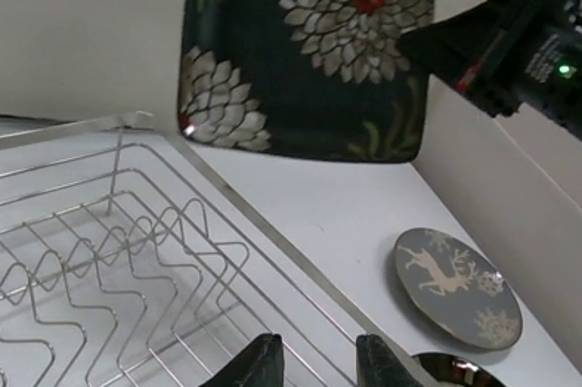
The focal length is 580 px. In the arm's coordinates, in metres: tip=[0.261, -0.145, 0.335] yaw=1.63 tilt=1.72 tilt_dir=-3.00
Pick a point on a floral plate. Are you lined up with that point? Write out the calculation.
Floral plate: at (300, 5)
Going straight down, the gripper lands: below the image
Offset right in the image: about -0.010 m
Offset up in the image: about 0.373 m
Image right, in the arm's axes = (cos(yaw), sin(yaw)) = (cos(1.63), sin(1.63)) = (-0.059, 0.998)
Image up, in the arm's axes = (-sin(yaw), cos(yaw)) = (-0.998, -0.059)
Move = offset right * image right + offset up * image up = -0.010 * (-0.059, 0.998) + 0.373 * (-0.998, -0.059) = (-0.372, -0.032) m
New position = tip + move = (0.261, -0.145) + (-0.372, -0.032) = (-0.111, -0.177) m
Length of the move = sqrt((-0.372)^2 + (-0.032)^2) = 0.373 m
Lined up (within 0.02 m)? 0.373 >= 0.02, so no
